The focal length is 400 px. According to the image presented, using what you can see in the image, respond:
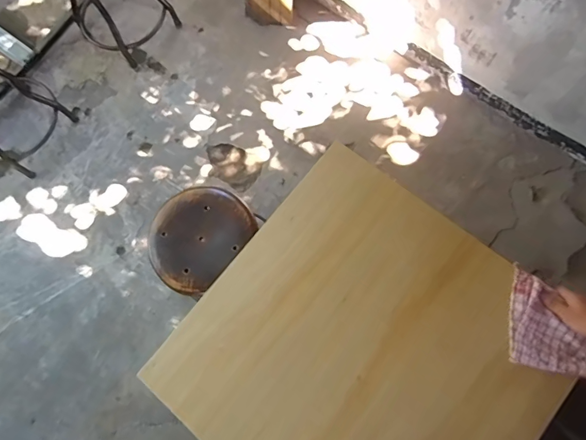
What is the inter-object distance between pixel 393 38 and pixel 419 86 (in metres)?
0.184

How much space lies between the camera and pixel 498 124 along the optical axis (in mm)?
1308

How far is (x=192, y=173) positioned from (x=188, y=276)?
56.1 centimetres

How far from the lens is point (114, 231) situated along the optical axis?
1319mm

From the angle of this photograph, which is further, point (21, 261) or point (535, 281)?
point (21, 261)

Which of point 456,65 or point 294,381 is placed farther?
point 456,65

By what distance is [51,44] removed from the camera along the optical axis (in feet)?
5.008

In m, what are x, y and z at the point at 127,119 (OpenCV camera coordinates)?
(-0.590, -0.359, 1.412)

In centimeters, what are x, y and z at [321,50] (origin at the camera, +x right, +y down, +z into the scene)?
(10.1, -60.6, 142.2)

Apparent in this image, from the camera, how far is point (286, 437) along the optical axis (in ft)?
2.266

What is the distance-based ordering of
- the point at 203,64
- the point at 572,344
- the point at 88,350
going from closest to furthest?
the point at 572,344, the point at 88,350, the point at 203,64

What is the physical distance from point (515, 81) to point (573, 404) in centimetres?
86.2

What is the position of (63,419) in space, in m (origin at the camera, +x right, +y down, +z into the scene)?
(-0.697, 0.606, 1.208)

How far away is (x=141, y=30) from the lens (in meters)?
1.497

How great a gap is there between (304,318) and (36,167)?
115.6 centimetres

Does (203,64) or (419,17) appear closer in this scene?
(419,17)

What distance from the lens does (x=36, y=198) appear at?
4.439 ft

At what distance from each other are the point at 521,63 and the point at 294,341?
3.222ft

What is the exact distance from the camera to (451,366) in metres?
0.715

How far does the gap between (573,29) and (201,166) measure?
3.605ft

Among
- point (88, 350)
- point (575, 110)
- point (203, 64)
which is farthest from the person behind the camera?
point (203, 64)

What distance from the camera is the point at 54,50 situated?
149.9 centimetres

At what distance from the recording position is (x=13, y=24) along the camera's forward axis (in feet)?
4.976
